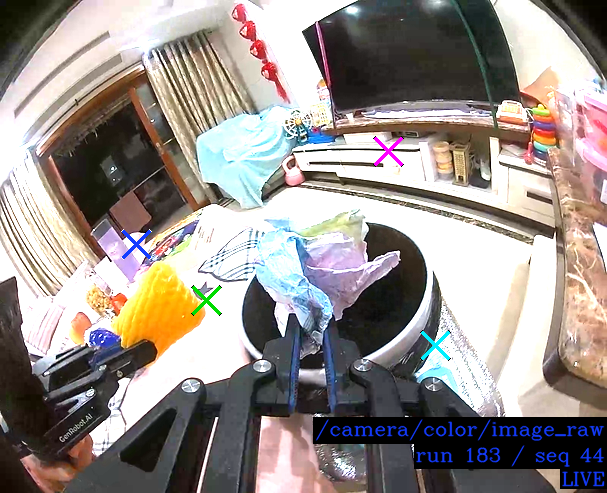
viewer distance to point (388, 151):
111.6 centimeters.
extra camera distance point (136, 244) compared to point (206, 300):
141.7 centimeters.
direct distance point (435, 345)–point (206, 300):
38.7 centimeters.
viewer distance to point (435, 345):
34.7 centimeters.
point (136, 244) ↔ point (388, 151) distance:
217.4 centimeters.
